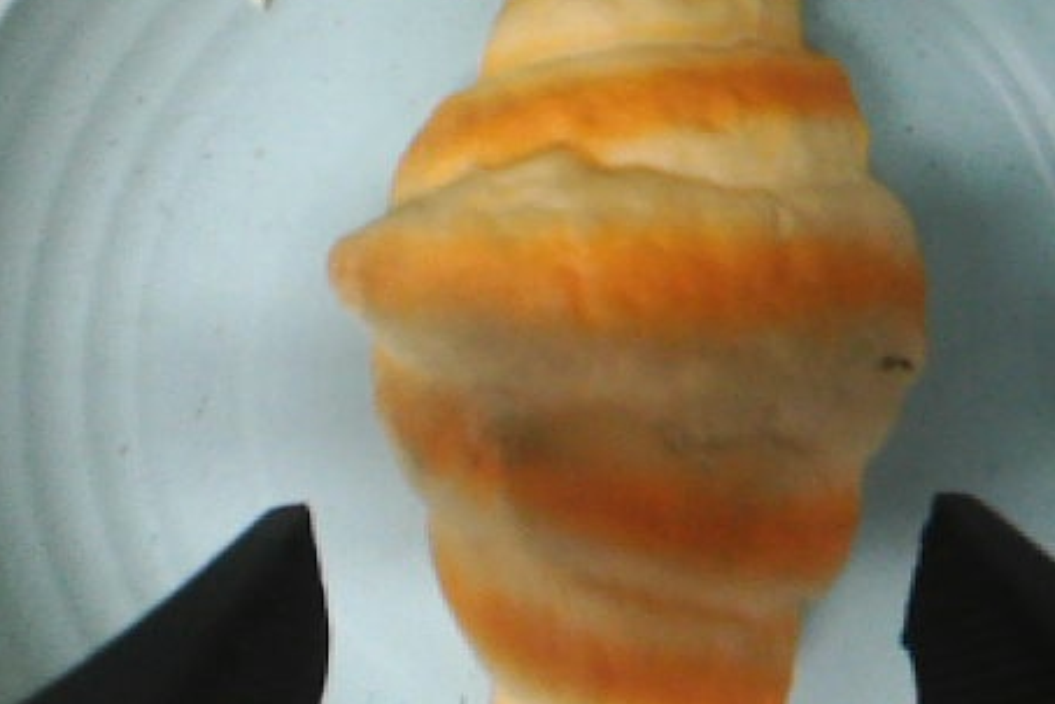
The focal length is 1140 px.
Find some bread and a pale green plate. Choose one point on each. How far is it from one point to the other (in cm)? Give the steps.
Bread: at (639, 287), depth: about 13.3 cm
Pale green plate: at (126, 369), depth: about 17.3 cm
Offset in the image plane: about 7.8 cm
Depth offset = 17.3 - 13.3 = 4.0 cm
Straight-line distance = sqrt(offset in the image plane^2 + depth offset^2) = sqrt(7.8^2 + 4.0^2) = 8.8 cm
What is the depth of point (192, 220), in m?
0.174
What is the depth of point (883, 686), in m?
0.189
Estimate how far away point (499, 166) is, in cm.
14.1
